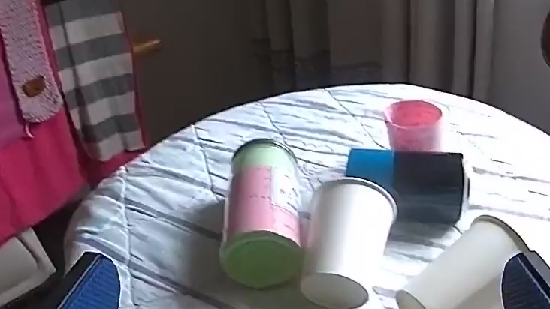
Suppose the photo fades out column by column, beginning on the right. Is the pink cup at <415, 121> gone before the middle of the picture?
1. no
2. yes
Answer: 2.
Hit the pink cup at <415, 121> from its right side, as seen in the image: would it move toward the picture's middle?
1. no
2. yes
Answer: 2.
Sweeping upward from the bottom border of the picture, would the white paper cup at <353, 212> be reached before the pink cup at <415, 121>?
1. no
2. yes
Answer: 2.
